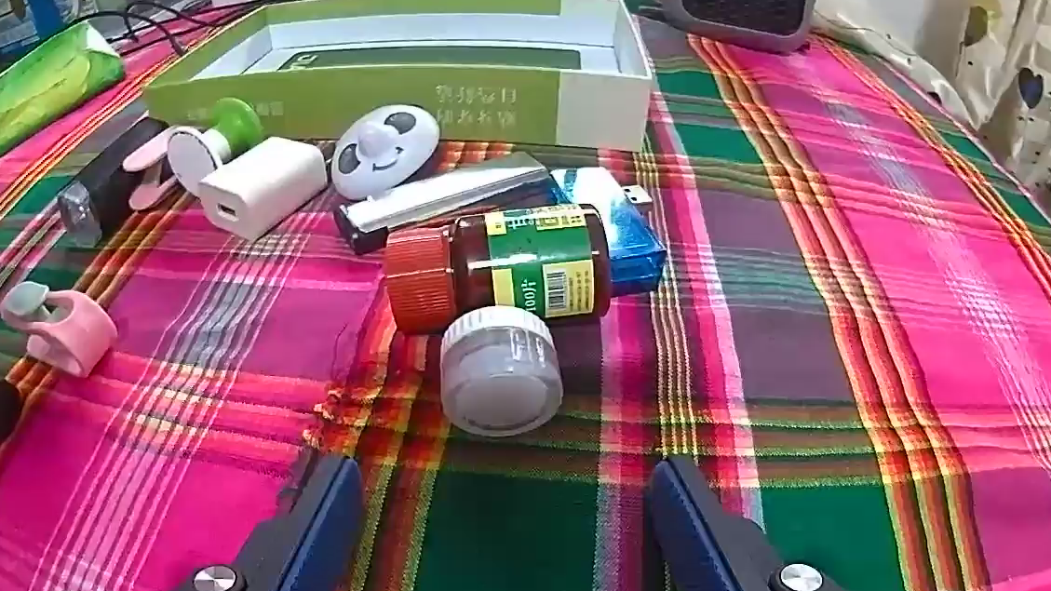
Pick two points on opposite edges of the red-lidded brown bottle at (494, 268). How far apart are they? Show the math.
Real size ~ 5.6 cm
Opposite edges: (385, 279), (609, 257)
Size in the image = sqrt((609 - 385)**2 + (279 - 257)**2) = 225 px
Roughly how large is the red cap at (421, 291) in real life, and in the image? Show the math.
Real size ~ 2.7 cm
Opposite edges: (412, 227), (427, 332)
Size in the image = sqrt((427 - 412)**2 + (332 - 227)**2) = 106 px
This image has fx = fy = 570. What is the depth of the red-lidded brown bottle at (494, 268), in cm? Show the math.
Distance from the camera = focal length * real size / size in the image = 570 * 5.6 / 225 = 14.2 cm
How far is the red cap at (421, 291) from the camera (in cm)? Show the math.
Distance from the camera = focal length * real size / size in the image = 570 * 2.7 / 106 = 14.5 cm
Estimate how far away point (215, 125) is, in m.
0.21
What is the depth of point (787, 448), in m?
0.13
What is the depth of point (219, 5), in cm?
50.1
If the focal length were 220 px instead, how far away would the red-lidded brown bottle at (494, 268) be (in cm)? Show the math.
Distance from the camera = focal length * real size / size in the image = 220 * 5.6 / 225 = 5.5 cm
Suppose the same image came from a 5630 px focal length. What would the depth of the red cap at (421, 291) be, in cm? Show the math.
Distance from the camera = focal length * real size / size in the image = 5630 * 2.7 / 106 = 143.4 cm
